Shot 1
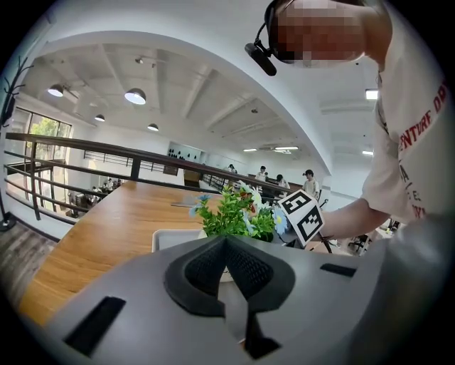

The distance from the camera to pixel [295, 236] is 0.5 feet.
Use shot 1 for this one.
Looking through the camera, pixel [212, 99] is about 11.9 feet away.
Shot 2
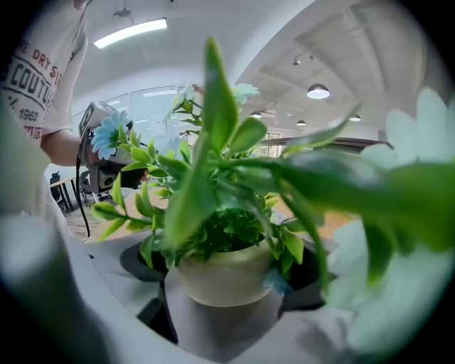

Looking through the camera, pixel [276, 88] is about 11.2 feet away.
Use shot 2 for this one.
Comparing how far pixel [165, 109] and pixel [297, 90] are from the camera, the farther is pixel [297, 90].
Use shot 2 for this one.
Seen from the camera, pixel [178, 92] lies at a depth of 5.9 feet.
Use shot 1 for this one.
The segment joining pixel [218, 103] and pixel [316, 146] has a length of 12.7 feet.
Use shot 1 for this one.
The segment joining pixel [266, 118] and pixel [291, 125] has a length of 9.0 feet.
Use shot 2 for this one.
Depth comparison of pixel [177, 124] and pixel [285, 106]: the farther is pixel [285, 106].
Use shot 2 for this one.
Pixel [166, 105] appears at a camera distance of 5.9 feet.
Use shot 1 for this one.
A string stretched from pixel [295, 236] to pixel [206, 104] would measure 17.6 feet.
